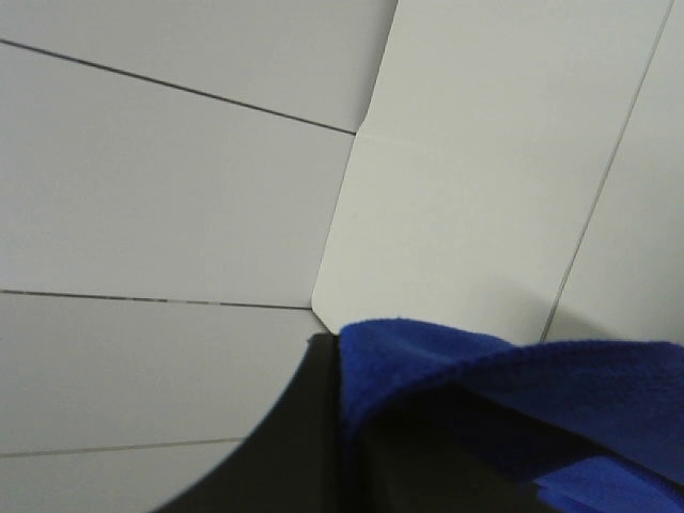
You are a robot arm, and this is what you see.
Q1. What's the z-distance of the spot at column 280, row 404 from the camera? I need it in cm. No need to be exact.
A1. 9 cm

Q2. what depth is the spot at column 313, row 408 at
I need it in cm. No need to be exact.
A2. 8 cm

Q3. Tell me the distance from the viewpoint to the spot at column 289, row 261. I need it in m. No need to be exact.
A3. 1.07 m

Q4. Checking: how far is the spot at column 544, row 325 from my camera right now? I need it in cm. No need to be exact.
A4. 64 cm

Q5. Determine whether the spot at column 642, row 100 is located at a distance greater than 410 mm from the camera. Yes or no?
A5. yes

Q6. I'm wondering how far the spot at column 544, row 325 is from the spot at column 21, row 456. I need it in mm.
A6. 686 mm

